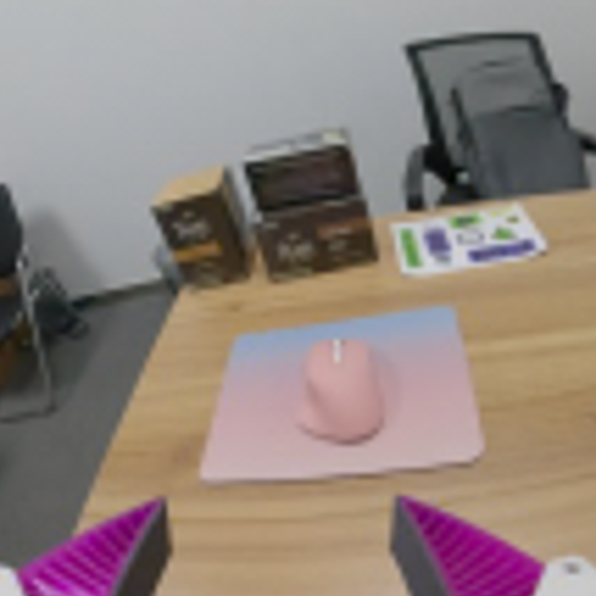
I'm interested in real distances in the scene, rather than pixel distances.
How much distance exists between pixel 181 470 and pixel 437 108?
1.190 meters

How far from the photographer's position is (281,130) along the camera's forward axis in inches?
69.85

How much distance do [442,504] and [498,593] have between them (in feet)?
0.944

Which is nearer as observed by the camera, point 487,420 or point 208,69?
point 487,420

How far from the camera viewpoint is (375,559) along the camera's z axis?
1.079 ft

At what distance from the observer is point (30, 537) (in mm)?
1239

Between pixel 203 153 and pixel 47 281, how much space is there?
0.974m

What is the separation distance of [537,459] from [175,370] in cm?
41.9

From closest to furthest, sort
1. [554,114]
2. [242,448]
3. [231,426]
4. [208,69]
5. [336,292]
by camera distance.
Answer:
1. [242,448]
2. [231,426]
3. [336,292]
4. [554,114]
5. [208,69]

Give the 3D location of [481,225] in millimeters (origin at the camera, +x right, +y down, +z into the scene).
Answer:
(262, -104, 654)

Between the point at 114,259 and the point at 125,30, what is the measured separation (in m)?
1.065

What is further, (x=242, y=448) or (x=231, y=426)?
(x=231, y=426)

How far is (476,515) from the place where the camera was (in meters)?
0.335

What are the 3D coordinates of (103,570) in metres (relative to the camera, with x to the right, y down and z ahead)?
(-0.049, 0.070, 0.104)

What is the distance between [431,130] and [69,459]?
1.578 m

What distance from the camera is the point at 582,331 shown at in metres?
0.452

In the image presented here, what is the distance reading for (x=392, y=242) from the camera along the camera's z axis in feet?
2.230

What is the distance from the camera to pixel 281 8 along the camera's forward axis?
1487 millimetres

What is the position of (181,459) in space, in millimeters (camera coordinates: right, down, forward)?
(-116, 162, 462)

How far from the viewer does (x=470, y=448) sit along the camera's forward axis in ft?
1.261

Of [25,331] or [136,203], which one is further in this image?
[25,331]

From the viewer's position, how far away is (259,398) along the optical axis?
0.504m

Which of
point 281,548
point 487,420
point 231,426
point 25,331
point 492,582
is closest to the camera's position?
point 492,582
